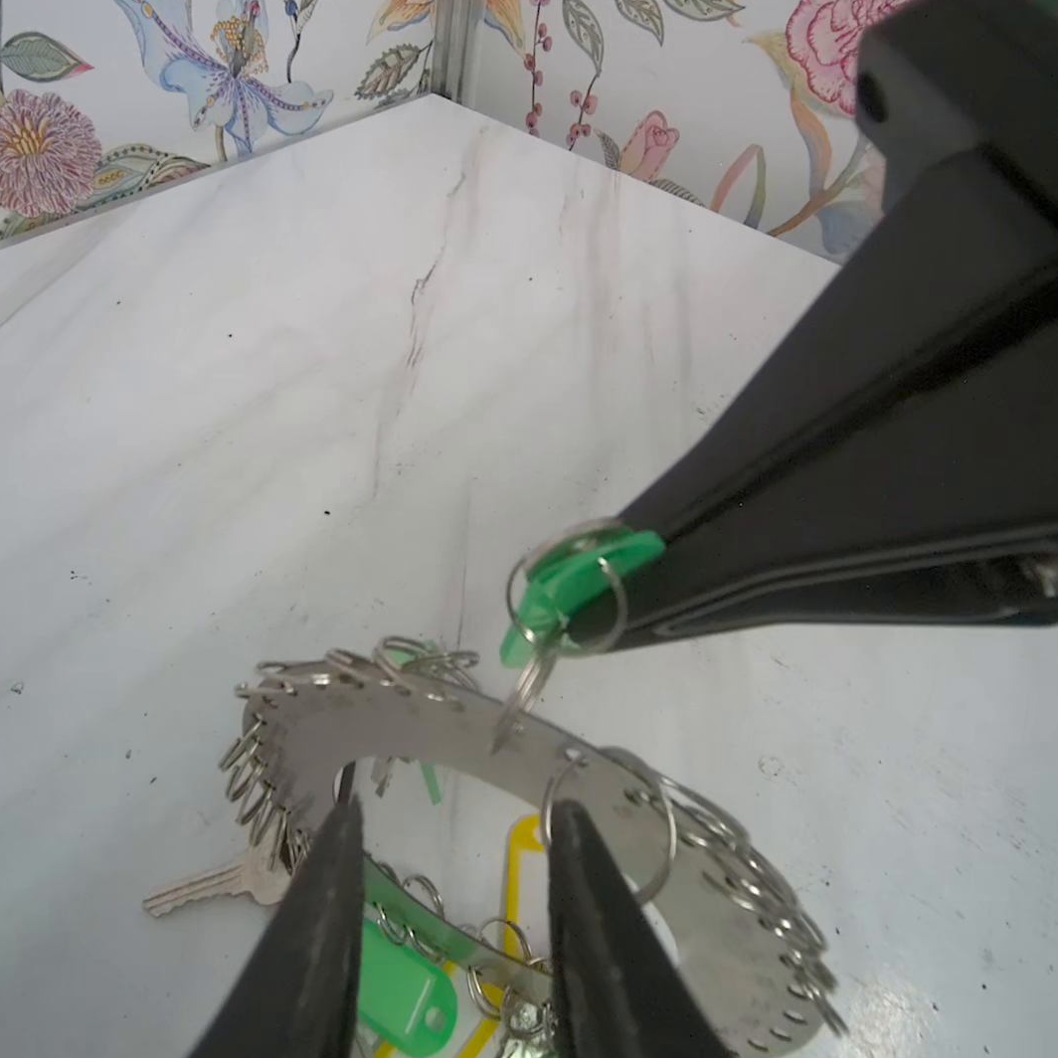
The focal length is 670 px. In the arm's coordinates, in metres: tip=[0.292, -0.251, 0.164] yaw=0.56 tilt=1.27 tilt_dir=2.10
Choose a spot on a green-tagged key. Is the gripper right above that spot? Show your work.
Green-tagged key: pixel (404, 1007)
Spot straight below the gripper: (396, 1035)
Offset right in the picture ~ 0.002 m
Offset up in the picture ~ 0.006 m
Picture right, in the arm's axes = (cos(yaw), sin(yaw)) = (cos(0.56), sin(0.56)) = (0.847, 0.531)
Picture up, in the arm's axes = (-sin(yaw), cos(yaw)) = (-0.531, 0.847)
Move = offset right * picture right + offset up * picture up = 0.002 * (0.847, 0.531) + 0.006 * (-0.531, 0.847) = (-0.001, 0.006) m
Goal = tip + move = (0.292, -0.251) + (-0.001, 0.006) = (0.291, -0.245) m
Distance to move = sqrt((-0.001)**2 + 0.006**2) = 0.006 m
Lined up (within 0.02 m)? 0.006 < 0.02, so yes
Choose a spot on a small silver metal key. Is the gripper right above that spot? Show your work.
Small silver metal key: pixel (259, 879)
Spot straight below the gripper: (396, 1035)
Offset right in the picture ~ -0.047 m
Offset up in the picture ~ 0.039 m
Picture right, in the arm's axes = (cos(yaw), sin(yaw)) = (cos(0.56), sin(0.56)) = (0.847, 0.531)
Picture up, in the arm's axes = (-sin(yaw), cos(yaw)) = (-0.531, 0.847)
Move = offset right * picture right + offset up * picture up = -0.047 * (0.847, 0.531) + 0.039 * (-0.531, 0.847) = (-0.061, 0.008) m
Goal = tip + move = (0.292, -0.251) + (-0.061, 0.008) = (0.231, -0.243) m
Distance to move = sqrt((-0.061)**2 + 0.008**2) = 0.062 m
Lined up (within 0.02 m)? 0.062 >= 0.02, so no
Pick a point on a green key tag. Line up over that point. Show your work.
Green key tag: pixel (563, 581)
Spot straight below the gripper: (396, 1035)
Offset right in the picture ~ 0.014 m
Offset up in the picture ~ 0.026 m
Picture right, in the arm's axes = (cos(yaw), sin(yaw)) = (cos(0.56), sin(0.56)) = (0.847, 0.531)
Picture up, in the arm's axes = (-sin(yaw), cos(yaw)) = (-0.531, 0.847)
Move = offset right * picture right + offset up * picture up = 0.014 * (0.847, 0.531) + 0.026 * (-0.531, 0.847) = (-0.002, 0.029) m
Goal = tip + move = (0.292, -0.251) + (-0.002, 0.029) = (0.290, -0.222) m
Distance to move = sqrt((-0.002)**2 + 0.029**2) = 0.029 m
Lined up to begin with (within 0.02 m)? 0.029 >= 0.02, so no
